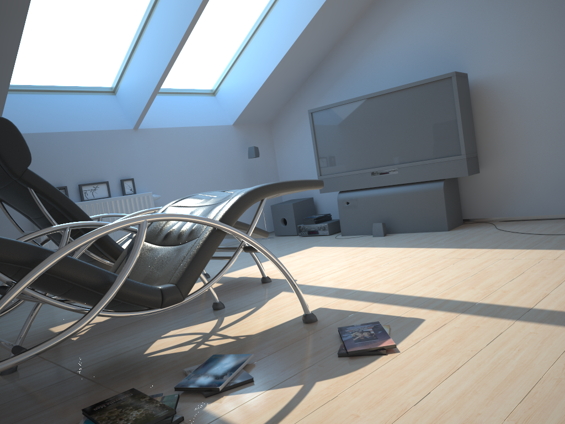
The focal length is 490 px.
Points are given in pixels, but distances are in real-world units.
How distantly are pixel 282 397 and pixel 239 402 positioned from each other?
15cm

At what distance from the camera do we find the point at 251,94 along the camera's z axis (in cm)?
592

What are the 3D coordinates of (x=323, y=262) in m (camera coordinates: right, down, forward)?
(0.33, 0.41, 4.01)

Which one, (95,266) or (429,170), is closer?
(95,266)

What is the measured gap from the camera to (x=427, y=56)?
499cm

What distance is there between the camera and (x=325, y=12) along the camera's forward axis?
5109 millimetres

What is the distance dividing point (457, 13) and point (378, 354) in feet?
13.0

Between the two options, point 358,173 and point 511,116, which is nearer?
point 511,116

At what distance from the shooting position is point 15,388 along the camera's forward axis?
2.14 m

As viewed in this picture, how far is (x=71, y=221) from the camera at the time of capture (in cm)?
271

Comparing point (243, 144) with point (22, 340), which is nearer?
point (22, 340)

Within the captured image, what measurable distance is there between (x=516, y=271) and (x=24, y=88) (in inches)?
182

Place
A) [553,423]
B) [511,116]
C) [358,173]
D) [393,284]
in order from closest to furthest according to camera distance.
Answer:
[553,423]
[393,284]
[511,116]
[358,173]

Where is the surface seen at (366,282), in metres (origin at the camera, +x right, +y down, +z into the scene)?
(0.53, 0.45, 3.08)

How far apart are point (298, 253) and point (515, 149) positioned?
87.9 inches

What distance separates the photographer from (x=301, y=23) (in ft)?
17.1

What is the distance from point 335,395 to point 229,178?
188 inches

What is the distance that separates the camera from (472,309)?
7.40 feet

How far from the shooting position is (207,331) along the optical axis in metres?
2.55

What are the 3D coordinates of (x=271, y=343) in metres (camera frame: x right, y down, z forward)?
(-0.05, 0.59, 2.21)

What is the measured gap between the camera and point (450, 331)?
2.02m

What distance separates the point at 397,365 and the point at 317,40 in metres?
4.48

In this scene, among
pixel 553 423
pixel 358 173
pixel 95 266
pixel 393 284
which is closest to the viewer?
pixel 553 423
